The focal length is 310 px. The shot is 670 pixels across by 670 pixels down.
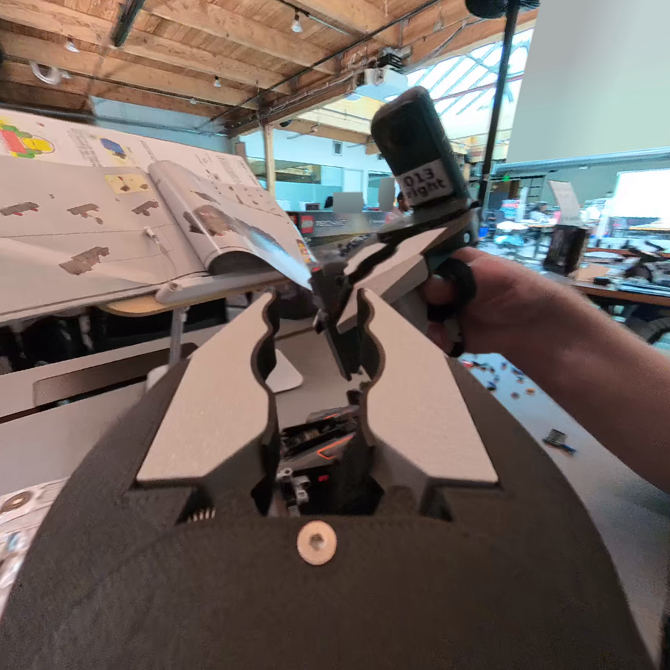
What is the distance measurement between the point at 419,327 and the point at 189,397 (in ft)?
0.509

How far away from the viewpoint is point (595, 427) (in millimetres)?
264

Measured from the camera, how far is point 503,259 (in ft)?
0.761

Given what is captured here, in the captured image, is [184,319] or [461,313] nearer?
[461,313]

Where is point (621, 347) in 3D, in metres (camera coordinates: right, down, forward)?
(0.205, 0.009, 0.238)

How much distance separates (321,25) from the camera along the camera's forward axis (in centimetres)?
415.0

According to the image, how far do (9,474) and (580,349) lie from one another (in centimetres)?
54.1

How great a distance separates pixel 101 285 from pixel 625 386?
0.464 m

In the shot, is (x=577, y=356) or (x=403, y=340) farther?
(x=577, y=356)

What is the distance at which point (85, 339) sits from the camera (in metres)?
1.108

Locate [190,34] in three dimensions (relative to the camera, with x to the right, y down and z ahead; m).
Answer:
(-2.087, -4.303, 4.263)

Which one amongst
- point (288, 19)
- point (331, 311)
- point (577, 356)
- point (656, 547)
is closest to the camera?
point (331, 311)

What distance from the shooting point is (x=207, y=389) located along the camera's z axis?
81mm

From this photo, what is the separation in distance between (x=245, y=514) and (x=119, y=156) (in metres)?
0.543

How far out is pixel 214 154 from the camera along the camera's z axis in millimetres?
568

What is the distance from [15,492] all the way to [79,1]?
19.512ft

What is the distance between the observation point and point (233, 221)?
1.426 ft

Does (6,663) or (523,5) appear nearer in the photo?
(6,663)

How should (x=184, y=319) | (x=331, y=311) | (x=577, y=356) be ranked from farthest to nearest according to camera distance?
1. (x=184, y=319)
2. (x=577, y=356)
3. (x=331, y=311)

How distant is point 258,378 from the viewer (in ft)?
0.284

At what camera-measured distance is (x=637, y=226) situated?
4329 mm

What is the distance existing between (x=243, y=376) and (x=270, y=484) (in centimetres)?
22.3

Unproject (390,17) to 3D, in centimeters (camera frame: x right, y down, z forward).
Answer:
(70.8, -414.8, 402.2)
